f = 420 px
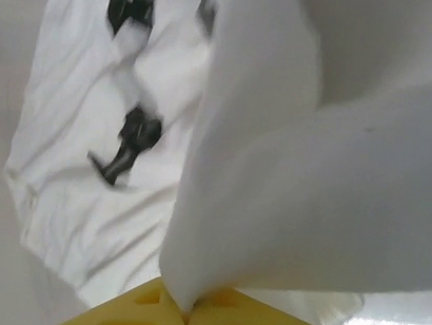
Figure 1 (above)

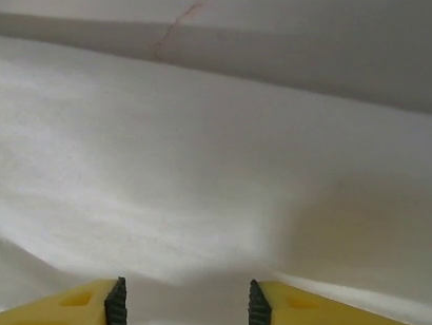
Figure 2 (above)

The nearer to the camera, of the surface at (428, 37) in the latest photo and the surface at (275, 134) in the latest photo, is the surface at (428, 37) in the latest photo.
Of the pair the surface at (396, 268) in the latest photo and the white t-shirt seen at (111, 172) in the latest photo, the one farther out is the white t-shirt seen at (111, 172) in the latest photo.
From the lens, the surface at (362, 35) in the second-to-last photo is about 0.29 metres away.
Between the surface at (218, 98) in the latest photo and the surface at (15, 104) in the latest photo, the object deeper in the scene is the surface at (15, 104) in the latest photo.
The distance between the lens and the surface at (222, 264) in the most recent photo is 0.13 metres.
